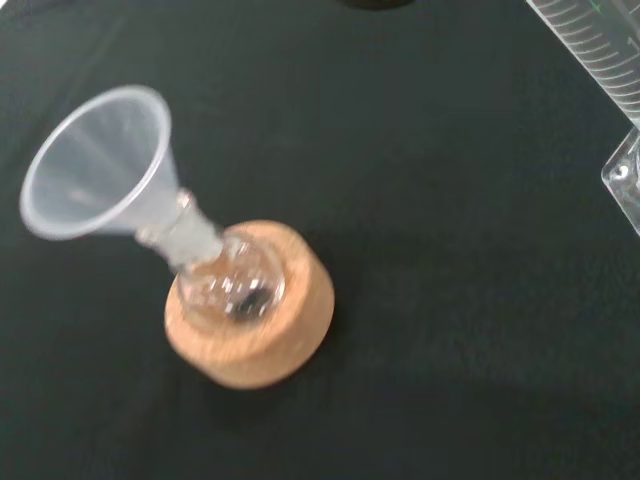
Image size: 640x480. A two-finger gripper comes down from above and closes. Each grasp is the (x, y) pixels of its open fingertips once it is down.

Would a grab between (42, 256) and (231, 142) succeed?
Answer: Yes

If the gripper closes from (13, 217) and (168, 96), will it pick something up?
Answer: No

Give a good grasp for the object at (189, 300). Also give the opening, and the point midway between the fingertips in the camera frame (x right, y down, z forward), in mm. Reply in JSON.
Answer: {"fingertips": [[58, 287], [225, 140]], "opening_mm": 82, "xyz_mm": [-67, -11, 231]}

